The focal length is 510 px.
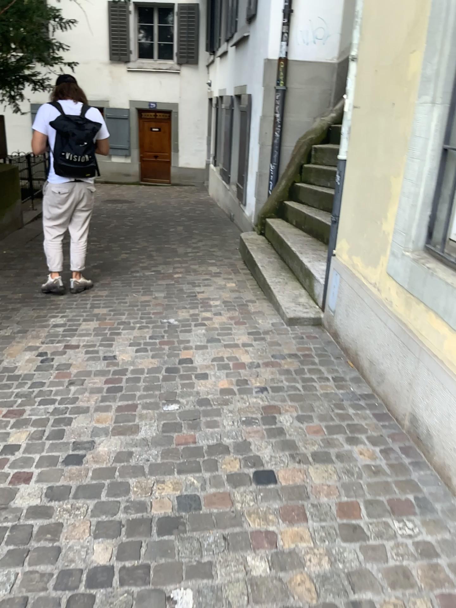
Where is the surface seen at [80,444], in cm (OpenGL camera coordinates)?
(-65, -66, -227)

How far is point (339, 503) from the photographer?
1.87 m

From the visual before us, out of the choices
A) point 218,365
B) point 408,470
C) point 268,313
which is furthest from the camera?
point 268,313

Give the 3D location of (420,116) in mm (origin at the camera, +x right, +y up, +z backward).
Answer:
(890, 833, -2336)

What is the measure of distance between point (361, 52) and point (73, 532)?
2.86 meters

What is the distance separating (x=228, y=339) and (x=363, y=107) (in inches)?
65.7

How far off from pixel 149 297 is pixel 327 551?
2.98 meters

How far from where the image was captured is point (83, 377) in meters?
2.89

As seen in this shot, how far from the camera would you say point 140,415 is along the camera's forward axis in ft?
8.22

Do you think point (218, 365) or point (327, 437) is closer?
point (327, 437)

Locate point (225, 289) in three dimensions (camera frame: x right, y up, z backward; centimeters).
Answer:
(-1, 7, -448)

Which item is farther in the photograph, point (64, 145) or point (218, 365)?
point (64, 145)

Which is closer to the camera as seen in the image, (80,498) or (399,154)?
(80,498)

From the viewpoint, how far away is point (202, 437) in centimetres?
232

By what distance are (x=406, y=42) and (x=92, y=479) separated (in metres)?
2.41

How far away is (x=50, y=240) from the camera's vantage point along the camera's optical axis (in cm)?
448

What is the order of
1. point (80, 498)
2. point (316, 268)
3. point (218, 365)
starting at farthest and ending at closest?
point (316, 268) > point (218, 365) > point (80, 498)

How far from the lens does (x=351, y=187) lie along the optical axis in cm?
315

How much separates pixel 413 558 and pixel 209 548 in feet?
2.18

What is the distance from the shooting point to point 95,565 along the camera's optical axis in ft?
5.36

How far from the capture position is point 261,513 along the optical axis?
1838mm

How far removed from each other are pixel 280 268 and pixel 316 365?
1.96 metres

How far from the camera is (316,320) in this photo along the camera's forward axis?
367 centimetres
